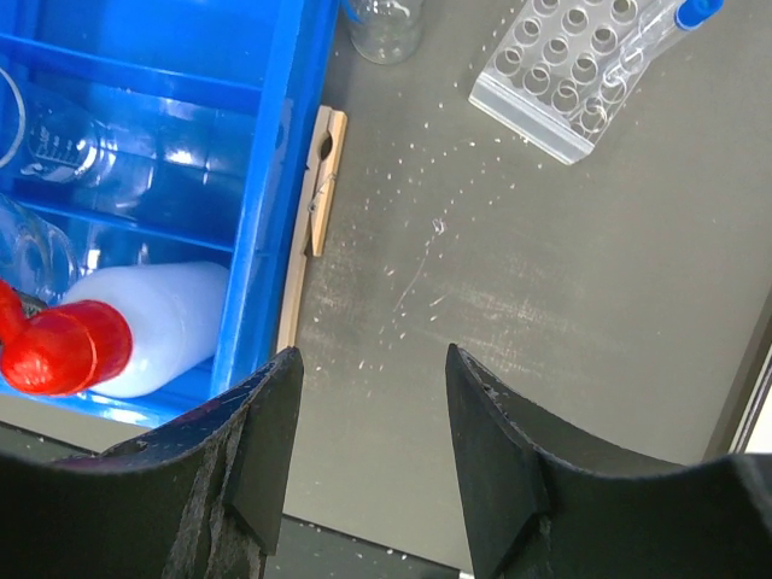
[request] Determine how far the end effector tips are from the white squeeze bottle.
1) 108 millimeters
2) 61 millimeters
[reply] 1
[request] How far left or right should I steer the arm to line up with the red nozzle seen at [74, 346]?
1) left 106 millimeters
2) right 106 millimeters
[reply] 1
[request] How far forward along the approach axis does the red nozzle seen at [74, 346] sit relative to the gripper's fingertips? [mm]
[reply] 11 millimeters
